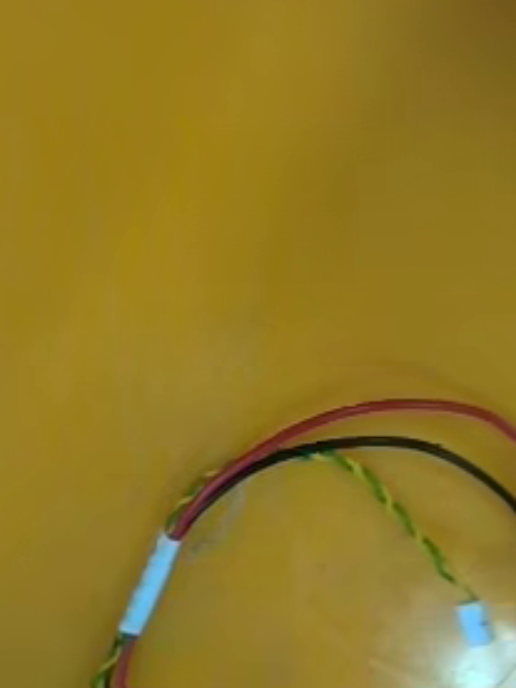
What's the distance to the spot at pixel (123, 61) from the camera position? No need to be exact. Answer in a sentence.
Looking through the camera, the spot at pixel (123, 61) is about 17cm away.
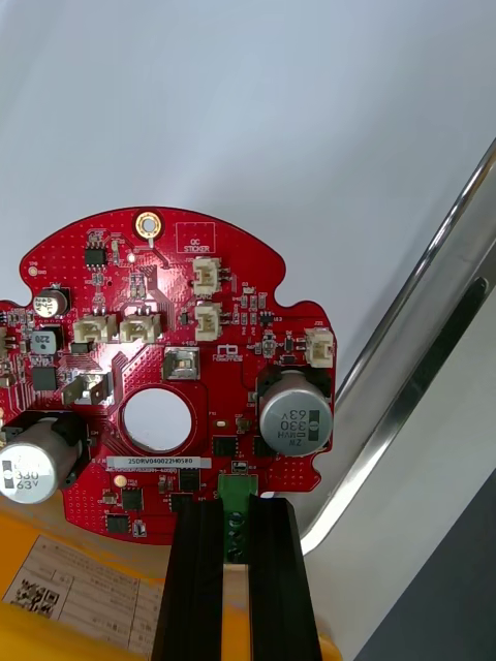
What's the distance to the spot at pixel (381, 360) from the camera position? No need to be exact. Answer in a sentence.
Looking through the camera, the spot at pixel (381, 360) is about 19cm away.
